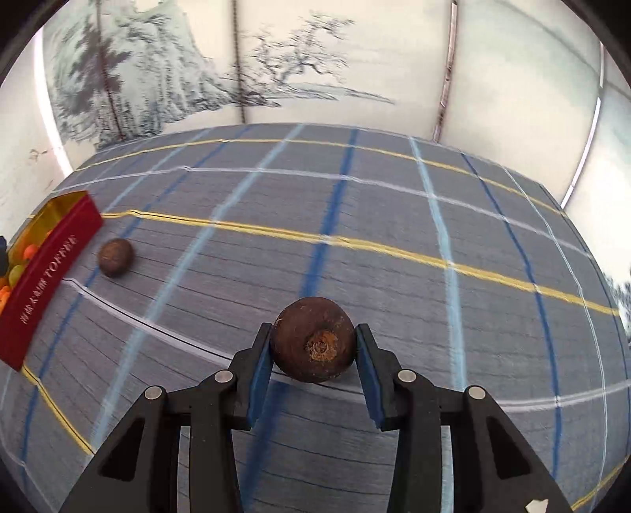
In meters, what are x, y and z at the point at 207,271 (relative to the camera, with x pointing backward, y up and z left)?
(-0.171, -0.002, 0.080)

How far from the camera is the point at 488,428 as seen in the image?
48mm

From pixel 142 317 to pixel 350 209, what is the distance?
198mm

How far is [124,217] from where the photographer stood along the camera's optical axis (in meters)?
0.223

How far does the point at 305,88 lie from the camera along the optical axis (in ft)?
1.485

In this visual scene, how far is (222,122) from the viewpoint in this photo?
546 millimetres

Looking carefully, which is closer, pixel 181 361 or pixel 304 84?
pixel 181 361

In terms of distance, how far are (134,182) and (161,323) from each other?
0.292 metres

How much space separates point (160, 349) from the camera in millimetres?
128

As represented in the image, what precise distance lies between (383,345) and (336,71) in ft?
1.828

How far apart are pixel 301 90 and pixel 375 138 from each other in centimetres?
25.6

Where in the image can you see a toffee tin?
(47, 268)

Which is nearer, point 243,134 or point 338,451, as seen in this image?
point 338,451

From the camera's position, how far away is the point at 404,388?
69 mm

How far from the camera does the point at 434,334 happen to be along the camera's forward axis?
13.7 centimetres

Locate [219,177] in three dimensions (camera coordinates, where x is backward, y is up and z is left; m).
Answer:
(-0.269, 0.112, 0.117)

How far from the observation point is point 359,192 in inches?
9.43

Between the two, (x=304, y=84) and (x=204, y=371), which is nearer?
(x=204, y=371)
